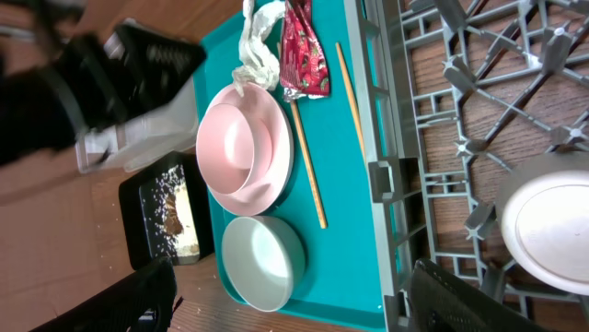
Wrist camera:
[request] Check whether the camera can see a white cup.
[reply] Yes
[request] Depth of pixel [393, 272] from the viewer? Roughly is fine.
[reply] 209 mm
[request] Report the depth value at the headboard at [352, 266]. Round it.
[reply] Headboard not visible
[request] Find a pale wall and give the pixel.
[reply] No pale wall visible
